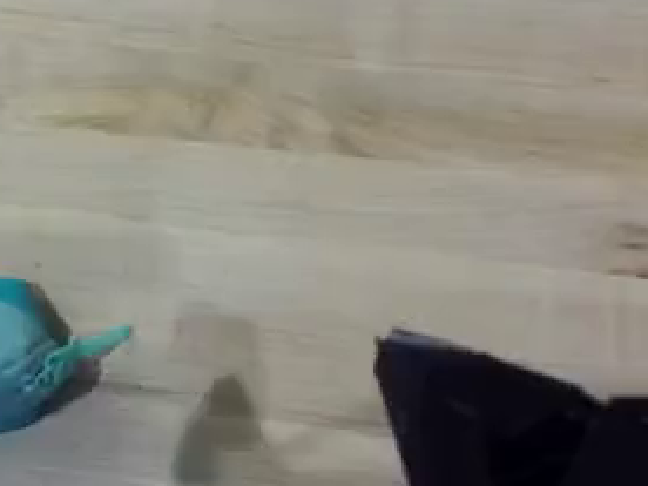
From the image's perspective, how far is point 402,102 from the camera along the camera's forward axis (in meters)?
0.454

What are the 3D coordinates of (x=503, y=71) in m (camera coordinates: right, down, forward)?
(0.087, -0.085, 0.458)

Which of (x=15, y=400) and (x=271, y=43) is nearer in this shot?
(x=15, y=400)

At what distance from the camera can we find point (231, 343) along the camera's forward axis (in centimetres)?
42.6

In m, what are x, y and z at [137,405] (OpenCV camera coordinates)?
(-0.093, 0.081, 0.419)

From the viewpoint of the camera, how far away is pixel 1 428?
0.400 m

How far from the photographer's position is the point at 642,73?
1.502ft

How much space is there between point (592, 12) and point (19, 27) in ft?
0.979

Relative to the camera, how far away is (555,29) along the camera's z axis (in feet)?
1.519

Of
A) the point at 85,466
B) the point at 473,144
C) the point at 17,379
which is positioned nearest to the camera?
the point at 17,379

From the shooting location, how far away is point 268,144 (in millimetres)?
449

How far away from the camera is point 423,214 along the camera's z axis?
1.449 ft

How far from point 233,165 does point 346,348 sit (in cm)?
11.0

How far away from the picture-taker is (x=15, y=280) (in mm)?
415

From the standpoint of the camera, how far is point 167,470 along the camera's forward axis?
1.353ft

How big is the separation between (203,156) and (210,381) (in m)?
0.117

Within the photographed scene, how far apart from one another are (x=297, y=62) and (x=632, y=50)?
16.4cm

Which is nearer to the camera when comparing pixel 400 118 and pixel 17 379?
pixel 17 379

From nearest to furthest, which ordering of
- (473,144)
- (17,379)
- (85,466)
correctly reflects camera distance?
(17,379)
(85,466)
(473,144)

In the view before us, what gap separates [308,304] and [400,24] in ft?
0.502

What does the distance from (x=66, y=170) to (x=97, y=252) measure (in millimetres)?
49

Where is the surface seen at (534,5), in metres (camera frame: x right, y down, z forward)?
(0.103, -0.119, 0.466)

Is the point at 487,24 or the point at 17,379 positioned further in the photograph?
the point at 487,24
